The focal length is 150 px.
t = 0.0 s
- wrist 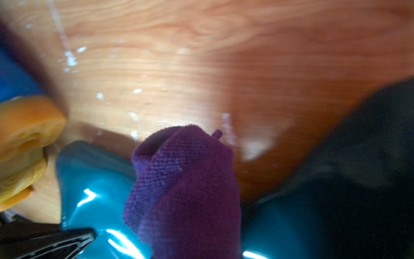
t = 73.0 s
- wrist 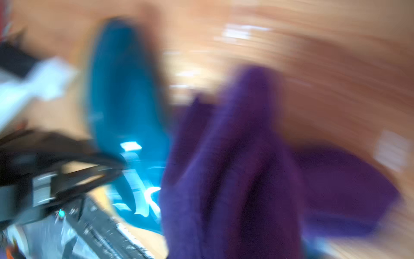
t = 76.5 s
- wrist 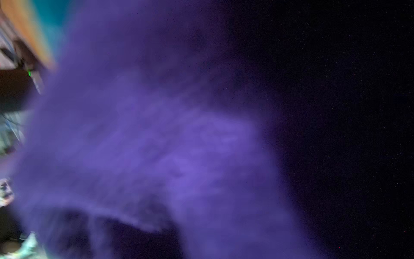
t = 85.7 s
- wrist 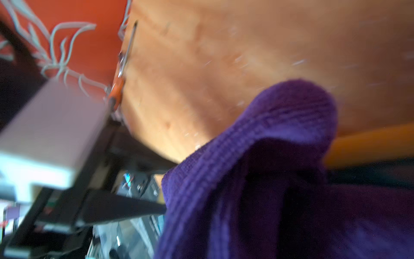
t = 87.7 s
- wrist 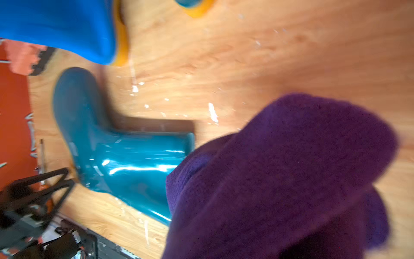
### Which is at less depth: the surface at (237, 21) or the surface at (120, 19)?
The surface at (237, 21)

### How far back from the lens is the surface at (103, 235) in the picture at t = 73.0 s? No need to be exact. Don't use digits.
Thirty-one centimetres

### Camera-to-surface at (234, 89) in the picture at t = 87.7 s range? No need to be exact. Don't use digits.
Twenty-one centimetres

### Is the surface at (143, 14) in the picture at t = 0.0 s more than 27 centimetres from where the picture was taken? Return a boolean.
False

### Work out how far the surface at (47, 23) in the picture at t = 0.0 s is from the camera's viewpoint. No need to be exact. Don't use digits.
Fifteen centimetres

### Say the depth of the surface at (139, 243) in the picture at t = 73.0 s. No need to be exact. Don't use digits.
Twenty-seven centimetres

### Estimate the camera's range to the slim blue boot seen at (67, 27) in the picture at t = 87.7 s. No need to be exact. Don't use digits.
Twenty-one centimetres

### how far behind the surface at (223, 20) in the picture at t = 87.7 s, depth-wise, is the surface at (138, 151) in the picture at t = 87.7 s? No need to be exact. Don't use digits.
Three centimetres

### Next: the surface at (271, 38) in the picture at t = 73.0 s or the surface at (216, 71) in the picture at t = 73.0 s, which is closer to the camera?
The surface at (271, 38) in the picture at t = 73.0 s

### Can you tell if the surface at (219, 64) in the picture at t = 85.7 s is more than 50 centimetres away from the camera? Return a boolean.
False

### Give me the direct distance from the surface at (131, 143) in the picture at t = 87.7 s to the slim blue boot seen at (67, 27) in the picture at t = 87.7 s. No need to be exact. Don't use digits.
Eighteen centimetres

